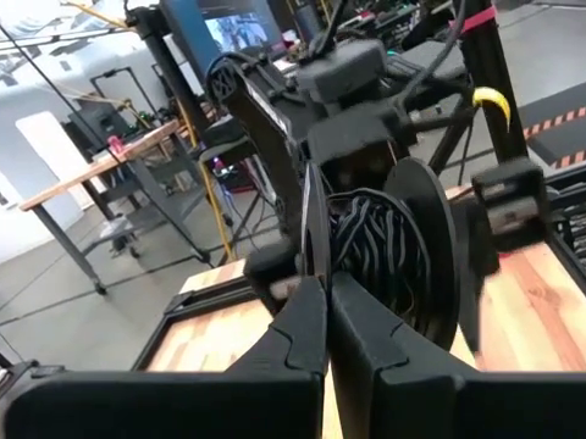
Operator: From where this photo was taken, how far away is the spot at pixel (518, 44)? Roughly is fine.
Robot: 4.15 meters.
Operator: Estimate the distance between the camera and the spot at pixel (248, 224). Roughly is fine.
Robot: 3.33 meters.
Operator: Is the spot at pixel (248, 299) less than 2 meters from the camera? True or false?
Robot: True.
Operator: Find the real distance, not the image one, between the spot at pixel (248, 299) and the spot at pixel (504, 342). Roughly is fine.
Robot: 0.49 meters.
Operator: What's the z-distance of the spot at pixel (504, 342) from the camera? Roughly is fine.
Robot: 0.48 meters.
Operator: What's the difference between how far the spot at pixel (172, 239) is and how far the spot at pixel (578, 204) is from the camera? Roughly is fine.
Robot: 3.27 meters.
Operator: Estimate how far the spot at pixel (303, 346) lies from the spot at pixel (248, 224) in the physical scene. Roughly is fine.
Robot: 3.29 meters.
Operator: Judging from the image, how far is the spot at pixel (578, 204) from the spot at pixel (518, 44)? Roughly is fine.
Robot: 4.41 meters.
